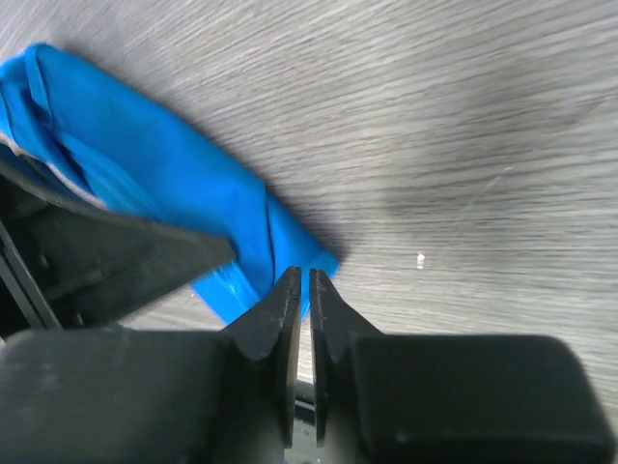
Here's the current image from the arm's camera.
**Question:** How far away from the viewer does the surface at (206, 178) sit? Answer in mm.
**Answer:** About 195 mm

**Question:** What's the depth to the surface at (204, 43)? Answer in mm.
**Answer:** About 183 mm

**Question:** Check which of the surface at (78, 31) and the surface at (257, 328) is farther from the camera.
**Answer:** The surface at (78, 31)

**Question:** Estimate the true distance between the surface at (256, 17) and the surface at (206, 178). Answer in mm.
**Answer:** About 79 mm

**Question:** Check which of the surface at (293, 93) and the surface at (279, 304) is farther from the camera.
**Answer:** The surface at (293, 93)

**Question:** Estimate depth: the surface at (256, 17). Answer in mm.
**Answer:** About 161 mm

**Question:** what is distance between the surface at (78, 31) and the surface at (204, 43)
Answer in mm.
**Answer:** About 115 mm

